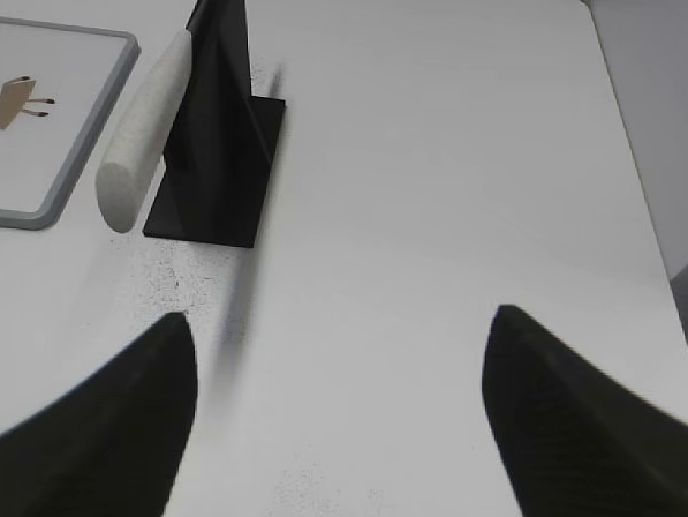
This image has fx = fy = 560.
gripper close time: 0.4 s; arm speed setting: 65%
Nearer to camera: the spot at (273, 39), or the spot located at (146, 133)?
The spot located at (146, 133), by the look of it.
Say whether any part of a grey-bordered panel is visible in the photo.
Yes, part of a panel with a grey border is visible.
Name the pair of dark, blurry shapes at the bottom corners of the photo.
The gripper's fingers
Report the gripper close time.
0.4 s
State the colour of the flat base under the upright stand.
The flat base is black.
